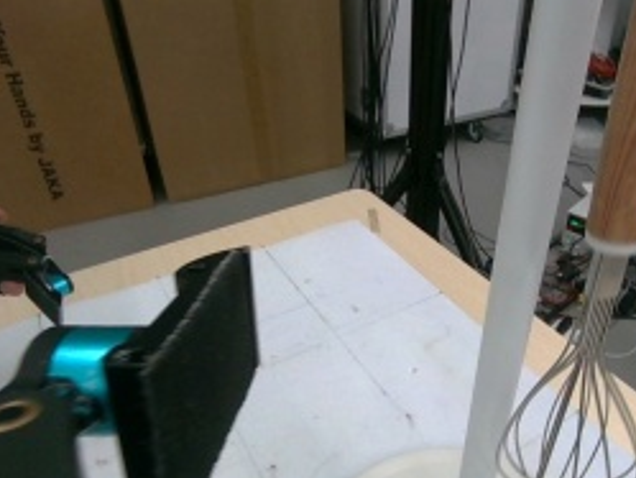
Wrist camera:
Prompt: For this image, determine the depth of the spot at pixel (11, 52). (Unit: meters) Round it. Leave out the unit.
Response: 1.7

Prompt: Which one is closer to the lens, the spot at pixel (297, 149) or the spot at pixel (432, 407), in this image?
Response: spot at pixel (432, 407)

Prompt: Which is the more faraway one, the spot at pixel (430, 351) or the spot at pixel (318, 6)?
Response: spot at pixel (318, 6)

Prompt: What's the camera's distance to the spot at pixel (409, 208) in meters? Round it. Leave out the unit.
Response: 1.6

